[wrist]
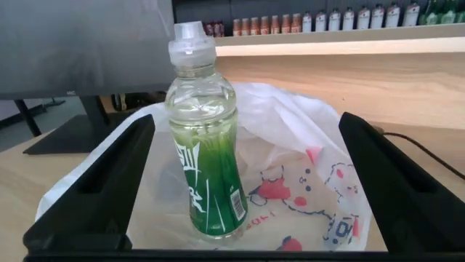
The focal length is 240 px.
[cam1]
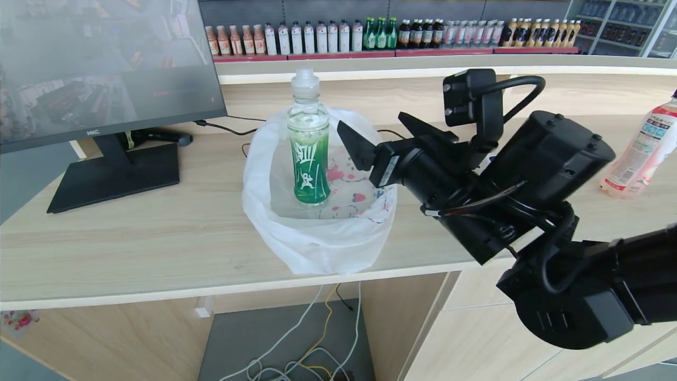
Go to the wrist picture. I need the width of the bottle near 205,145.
0.060 m

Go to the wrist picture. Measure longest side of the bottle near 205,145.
0.224 m

